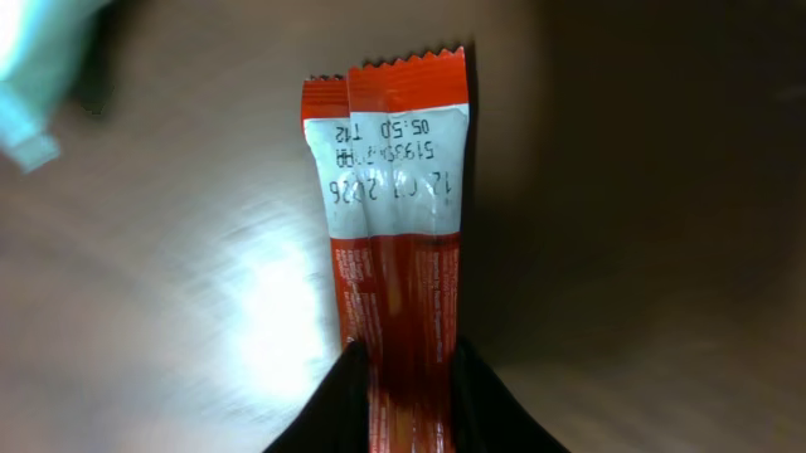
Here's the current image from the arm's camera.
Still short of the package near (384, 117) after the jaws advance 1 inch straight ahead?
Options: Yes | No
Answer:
No
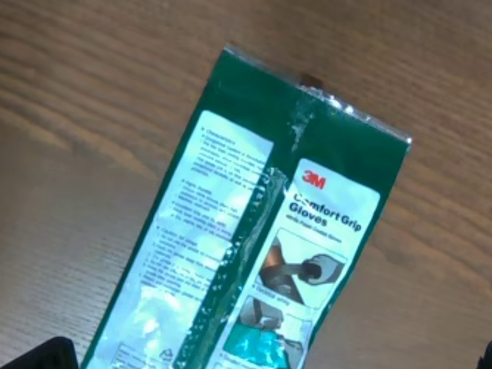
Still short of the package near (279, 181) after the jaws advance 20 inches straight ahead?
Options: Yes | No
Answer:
No
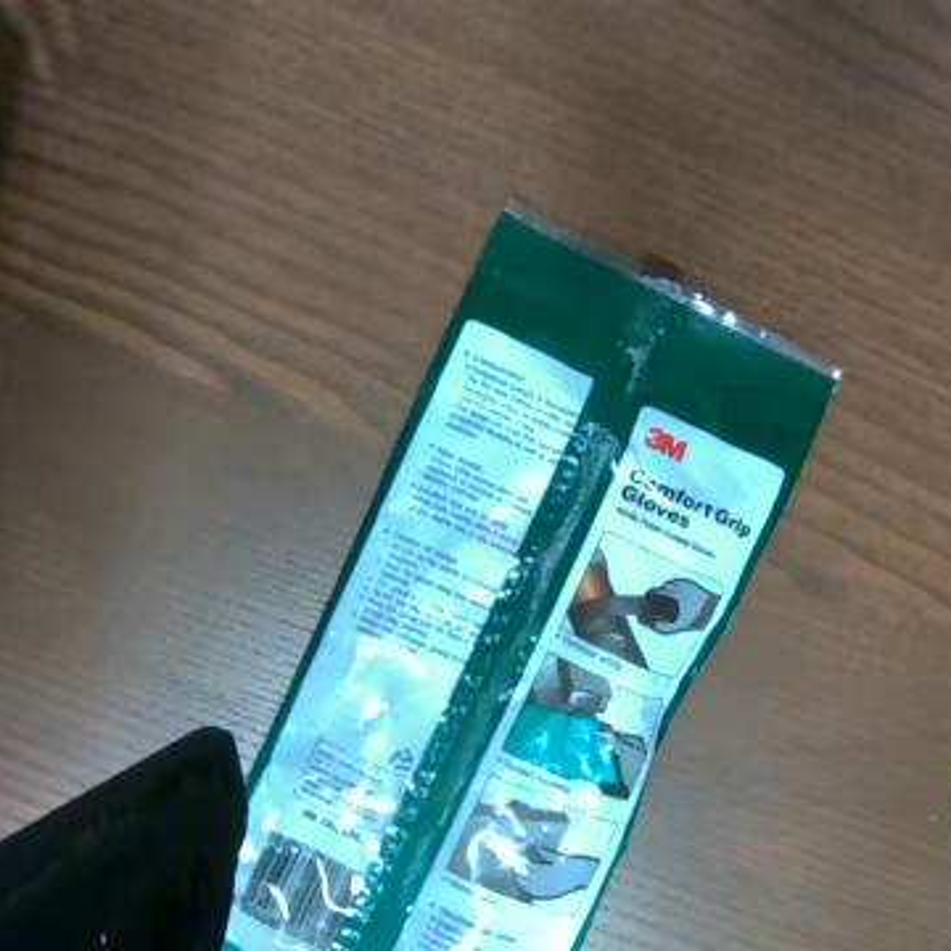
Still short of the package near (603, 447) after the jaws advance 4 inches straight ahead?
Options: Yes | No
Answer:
Yes
